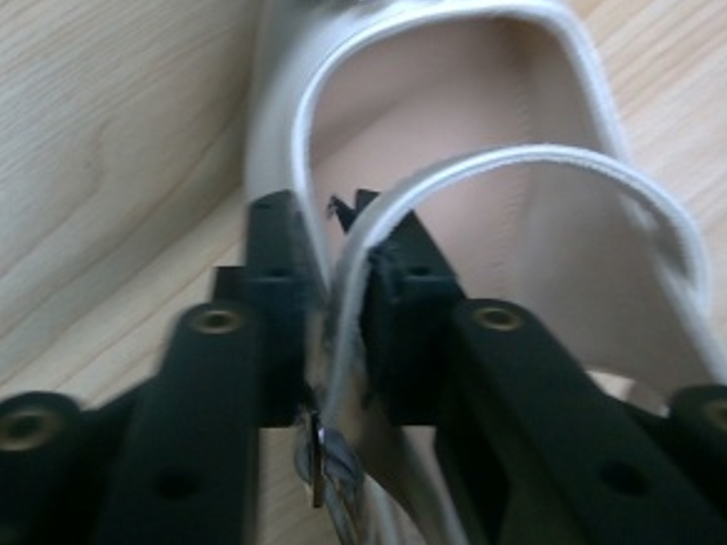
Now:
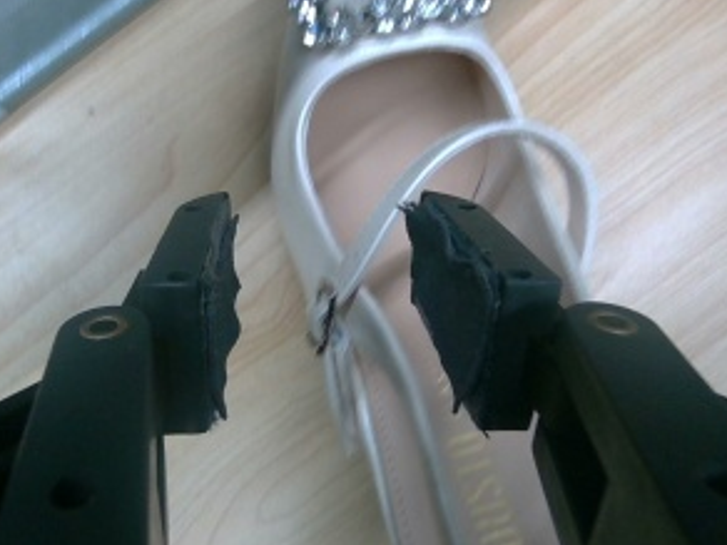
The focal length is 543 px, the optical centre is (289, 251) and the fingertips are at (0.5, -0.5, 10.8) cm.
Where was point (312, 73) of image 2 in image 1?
[319, 38]
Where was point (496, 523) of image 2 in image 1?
out of view
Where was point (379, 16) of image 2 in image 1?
out of view
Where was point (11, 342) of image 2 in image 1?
out of view
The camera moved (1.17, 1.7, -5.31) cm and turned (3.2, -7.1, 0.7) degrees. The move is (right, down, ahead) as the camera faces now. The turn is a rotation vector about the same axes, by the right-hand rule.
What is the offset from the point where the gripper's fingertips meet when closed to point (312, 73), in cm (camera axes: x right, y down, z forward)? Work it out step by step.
Same point in image 1: (319, 38)
Lens distortion: small
With the camera's turn undone = (319, 38) rotated by (-3.2, 7.1, -0.7) degrees = (384, 69)
Shift in x = 384 - 312 = 72 px
Pixels from centre = 384 - 289 = 95 px
Depth = (focal length * move right - pixels from centre * move ahead) / shift = (543 * 1.17 - 95 * (-5.31)) / 72 = (635.31 - (-504.45)) / 72 = 1139.76 / 72 = 15.8 cm
Right of the camera = (x - centre x) * depth / focal length = (312 - 289) * 15.8 / 543 = 0.7 cm
Down from the camera = (y - centre y) * depth / focal length = (73 - 251) * 15.8 / 543 = -5.2 cm
From the fingertips = (right, down, depth) - fingertips = (0.7, -5.2, 15.8) - (0.5, -0.5, 10.8) = (0.2, -4.7, 5.0) cm
Is that point where the fingertips would close? no
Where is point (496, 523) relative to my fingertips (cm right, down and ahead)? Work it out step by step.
Same point in image 1: out of view, so can't triangulate
Depth ≈ 18.8 cm
Right of the camera ≈ 7.3 cm
Down from the camera ≈ 9.5 cm
From the fingertips = (right, down, depth) - fingertips = (7.3, 9.5, 18.8) - (0.5, -0.5, 10.8) = (6.8, 10.0, 8.0) cm
Is that point where the fingertips would close? no
